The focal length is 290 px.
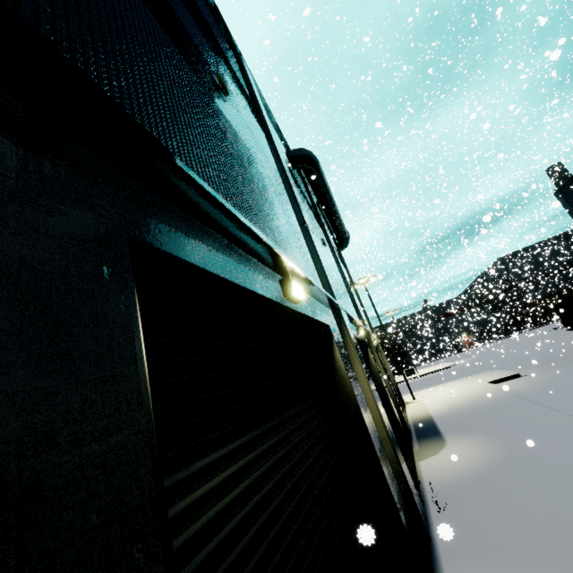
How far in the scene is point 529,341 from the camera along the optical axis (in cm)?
3734

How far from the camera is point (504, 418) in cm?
1087

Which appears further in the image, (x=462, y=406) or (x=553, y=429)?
(x=462, y=406)

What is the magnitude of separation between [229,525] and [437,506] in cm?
707

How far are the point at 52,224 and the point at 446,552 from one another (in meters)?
7.32

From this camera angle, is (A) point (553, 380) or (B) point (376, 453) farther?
(A) point (553, 380)

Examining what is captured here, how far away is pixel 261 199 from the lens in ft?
16.0

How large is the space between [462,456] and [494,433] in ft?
6.27

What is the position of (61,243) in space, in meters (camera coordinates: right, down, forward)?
(-0.89, -0.17, 1.13)

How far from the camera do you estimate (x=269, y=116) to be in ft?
42.9

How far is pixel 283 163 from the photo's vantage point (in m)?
8.73

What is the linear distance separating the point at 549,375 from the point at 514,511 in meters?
15.1

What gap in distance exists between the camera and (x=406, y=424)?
1291 cm

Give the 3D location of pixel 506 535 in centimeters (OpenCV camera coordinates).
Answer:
(382, 433, 498)

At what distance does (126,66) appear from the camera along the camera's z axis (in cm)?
226

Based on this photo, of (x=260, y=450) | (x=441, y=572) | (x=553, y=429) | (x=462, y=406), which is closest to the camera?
(x=260, y=450)

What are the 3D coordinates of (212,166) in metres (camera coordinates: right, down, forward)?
(-0.83, -1.35, 3.20)

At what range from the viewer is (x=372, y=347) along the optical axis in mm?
14086

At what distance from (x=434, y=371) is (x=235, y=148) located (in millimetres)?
41295

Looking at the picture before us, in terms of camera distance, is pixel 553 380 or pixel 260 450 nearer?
pixel 260 450

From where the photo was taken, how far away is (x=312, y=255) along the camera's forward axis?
7.58 metres

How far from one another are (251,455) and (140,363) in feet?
4.91

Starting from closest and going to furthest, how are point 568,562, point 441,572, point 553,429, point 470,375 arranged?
point 568,562 < point 441,572 < point 553,429 < point 470,375
